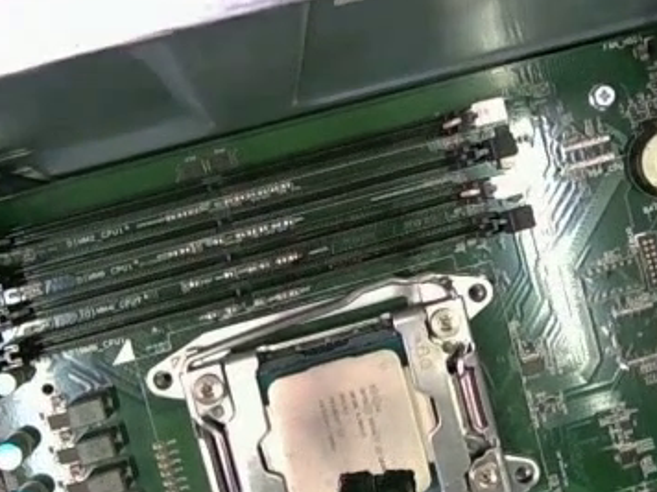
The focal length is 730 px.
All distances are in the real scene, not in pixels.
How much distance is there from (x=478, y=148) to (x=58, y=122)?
0.11m

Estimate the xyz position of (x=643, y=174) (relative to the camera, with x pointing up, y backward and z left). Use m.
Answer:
(0.022, -0.216, -0.094)

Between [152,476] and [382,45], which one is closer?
[382,45]

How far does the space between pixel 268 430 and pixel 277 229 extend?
57 mm

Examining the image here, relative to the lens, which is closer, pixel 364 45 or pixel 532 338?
pixel 364 45

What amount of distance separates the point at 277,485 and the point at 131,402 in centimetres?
4.8

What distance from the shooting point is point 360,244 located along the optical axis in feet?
0.70

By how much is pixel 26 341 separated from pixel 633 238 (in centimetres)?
18.0

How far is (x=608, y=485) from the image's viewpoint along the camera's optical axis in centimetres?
22.4

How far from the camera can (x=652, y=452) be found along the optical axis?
0.23 m

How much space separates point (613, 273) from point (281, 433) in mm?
110

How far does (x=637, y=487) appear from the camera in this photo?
225 mm

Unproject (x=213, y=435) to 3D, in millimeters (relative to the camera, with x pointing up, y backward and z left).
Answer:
(-54, -211, 33)

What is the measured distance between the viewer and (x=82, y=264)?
0.684 feet

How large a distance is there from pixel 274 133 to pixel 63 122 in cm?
7.1

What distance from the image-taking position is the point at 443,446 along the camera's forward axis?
21.3 cm

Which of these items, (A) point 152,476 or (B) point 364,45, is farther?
(A) point 152,476

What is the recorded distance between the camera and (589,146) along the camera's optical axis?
0.721ft

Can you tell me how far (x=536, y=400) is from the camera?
0.22 meters

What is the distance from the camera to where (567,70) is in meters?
0.22

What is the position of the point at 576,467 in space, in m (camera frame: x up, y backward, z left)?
(-0.067, -0.223, -0.075)
